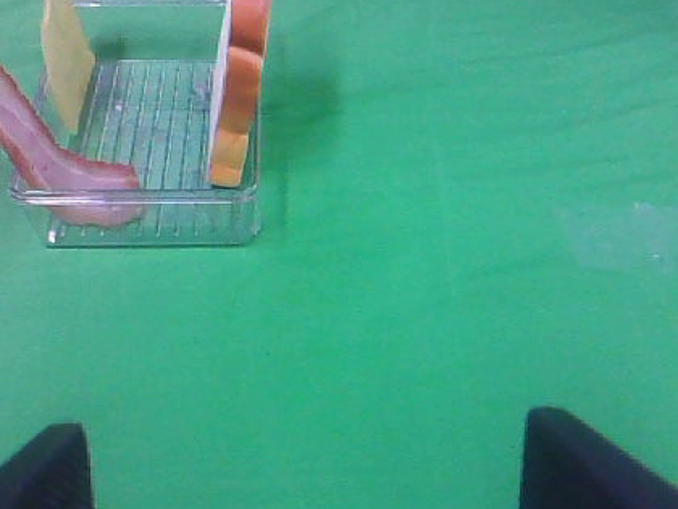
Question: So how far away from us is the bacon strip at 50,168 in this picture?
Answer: Depth: 17.6 inches.

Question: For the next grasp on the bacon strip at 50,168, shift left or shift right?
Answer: For the bacon strip at 50,168, it's left.

